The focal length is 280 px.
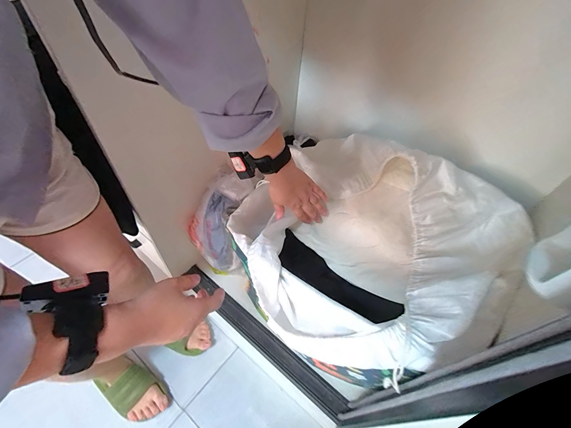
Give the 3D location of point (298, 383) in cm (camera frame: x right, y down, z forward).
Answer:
(3.7, 46.0, 76.8)

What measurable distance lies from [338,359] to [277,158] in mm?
344

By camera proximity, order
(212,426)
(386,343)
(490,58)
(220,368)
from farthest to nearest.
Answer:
(220,368) > (212,426) > (490,58) > (386,343)

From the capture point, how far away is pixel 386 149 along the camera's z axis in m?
0.566

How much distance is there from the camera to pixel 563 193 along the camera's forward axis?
583 mm

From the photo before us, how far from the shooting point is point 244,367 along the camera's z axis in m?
0.897

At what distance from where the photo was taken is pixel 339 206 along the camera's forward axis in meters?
0.614

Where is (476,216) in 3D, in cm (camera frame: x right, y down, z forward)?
(37.5, 0.5, 55.4)

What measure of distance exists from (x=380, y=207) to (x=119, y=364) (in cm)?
83.0

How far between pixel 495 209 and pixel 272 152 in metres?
0.459

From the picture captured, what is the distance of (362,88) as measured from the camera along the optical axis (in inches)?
32.69

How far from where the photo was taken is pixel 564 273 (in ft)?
0.858

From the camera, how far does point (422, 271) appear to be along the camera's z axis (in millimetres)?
542

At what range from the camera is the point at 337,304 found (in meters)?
0.478

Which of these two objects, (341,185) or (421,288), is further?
(341,185)

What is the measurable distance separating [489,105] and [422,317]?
0.491 meters

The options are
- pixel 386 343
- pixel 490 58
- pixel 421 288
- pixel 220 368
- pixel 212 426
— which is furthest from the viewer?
pixel 220 368

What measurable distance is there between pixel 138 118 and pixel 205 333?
2.163 feet

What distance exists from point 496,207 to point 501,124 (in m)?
0.206

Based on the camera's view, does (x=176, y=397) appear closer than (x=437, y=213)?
No

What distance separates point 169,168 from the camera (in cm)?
75.0

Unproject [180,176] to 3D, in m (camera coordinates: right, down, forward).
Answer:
(-0.281, -0.102, 0.763)
